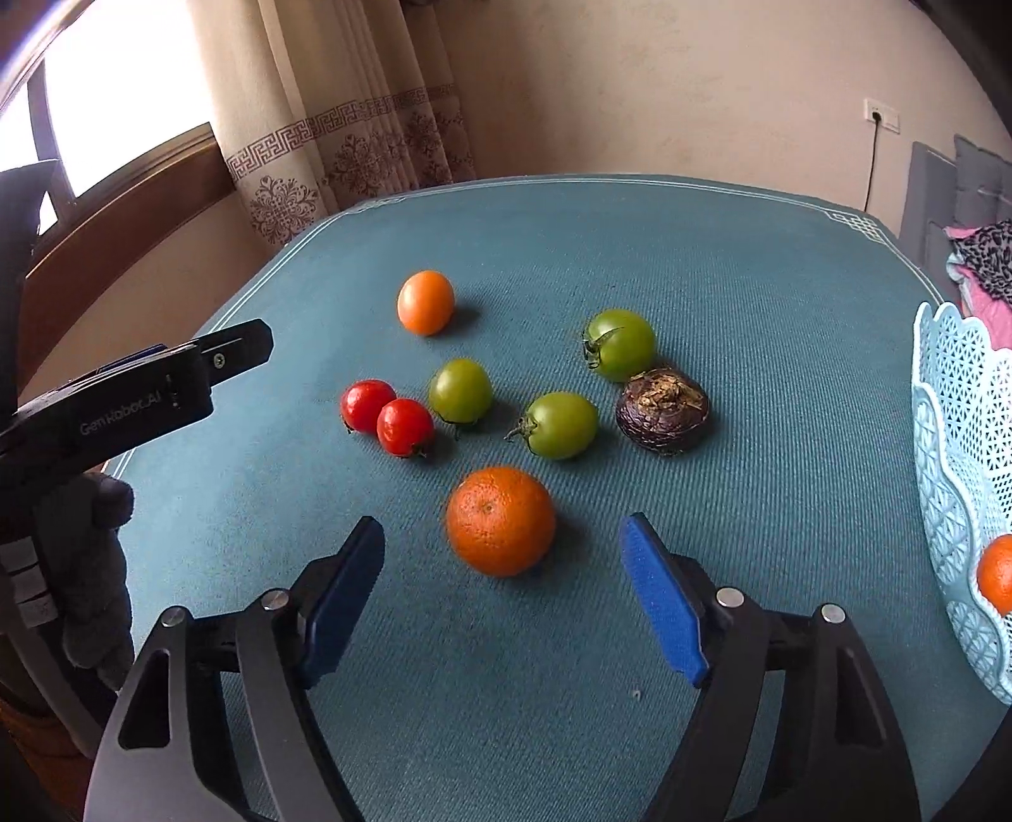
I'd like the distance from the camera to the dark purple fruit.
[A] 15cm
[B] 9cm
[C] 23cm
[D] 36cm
A
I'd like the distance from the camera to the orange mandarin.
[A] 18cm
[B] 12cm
B
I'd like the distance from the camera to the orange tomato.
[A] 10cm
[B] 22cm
B
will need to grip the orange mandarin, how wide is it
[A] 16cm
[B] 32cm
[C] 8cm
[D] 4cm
D
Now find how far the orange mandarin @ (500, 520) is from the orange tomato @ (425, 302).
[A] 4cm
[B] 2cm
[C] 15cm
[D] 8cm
C
